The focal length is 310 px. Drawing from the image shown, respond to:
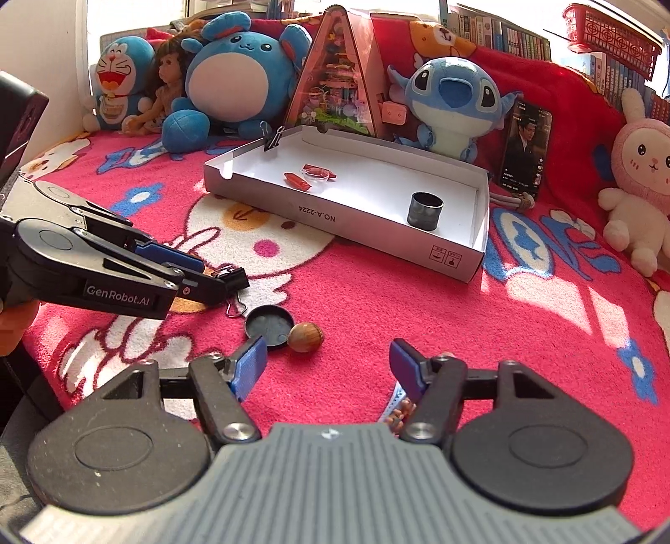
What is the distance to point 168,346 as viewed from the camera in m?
0.18

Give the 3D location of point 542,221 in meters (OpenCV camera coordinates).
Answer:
(0.302, -0.064, 0.367)

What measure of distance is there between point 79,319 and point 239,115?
0.43 meters

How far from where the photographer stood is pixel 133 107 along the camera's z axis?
1.813ft

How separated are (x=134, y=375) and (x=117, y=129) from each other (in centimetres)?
76.7

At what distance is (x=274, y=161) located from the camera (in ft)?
1.37

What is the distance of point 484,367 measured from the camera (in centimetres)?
19.0

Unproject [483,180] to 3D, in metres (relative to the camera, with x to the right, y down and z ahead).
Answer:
(0.213, -0.119, 0.388)

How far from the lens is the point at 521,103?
399 mm

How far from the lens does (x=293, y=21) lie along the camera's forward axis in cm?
44.7

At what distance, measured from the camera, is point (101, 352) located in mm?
166

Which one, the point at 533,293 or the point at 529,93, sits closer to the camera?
the point at 533,293

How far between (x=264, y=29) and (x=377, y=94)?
25.7 cm

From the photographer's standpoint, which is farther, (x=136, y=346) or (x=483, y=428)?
(x=136, y=346)

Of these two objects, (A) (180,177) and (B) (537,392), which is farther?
(A) (180,177)

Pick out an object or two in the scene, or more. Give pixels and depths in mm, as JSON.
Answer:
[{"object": "clip", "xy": [233, 278], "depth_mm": 218}]

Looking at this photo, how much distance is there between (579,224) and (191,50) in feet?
2.39

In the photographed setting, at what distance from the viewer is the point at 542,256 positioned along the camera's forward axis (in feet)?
0.97
